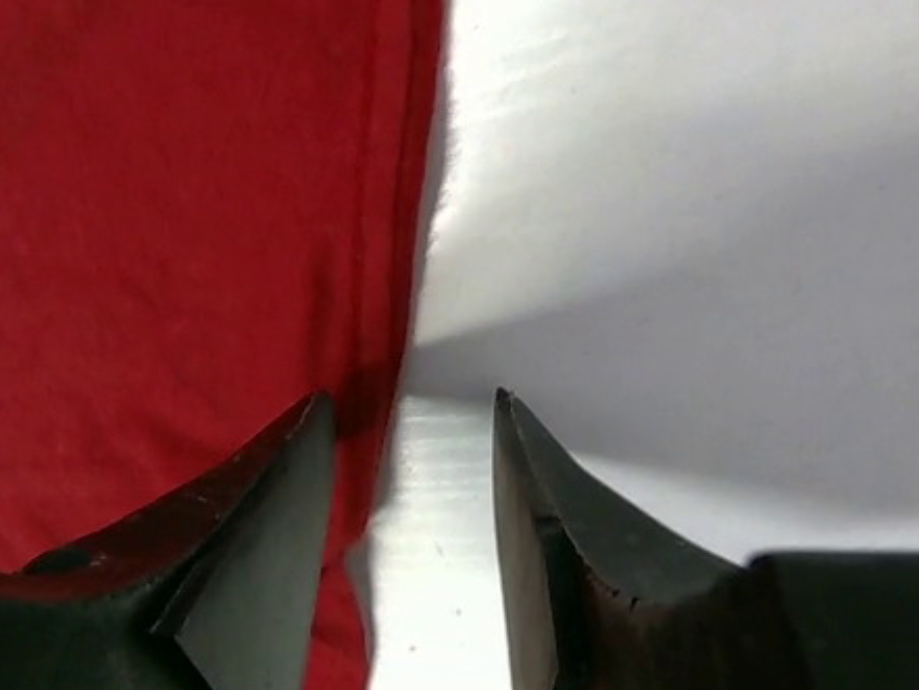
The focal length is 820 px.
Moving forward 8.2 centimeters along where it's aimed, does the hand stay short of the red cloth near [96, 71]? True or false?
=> false
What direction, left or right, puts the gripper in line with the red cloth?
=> left
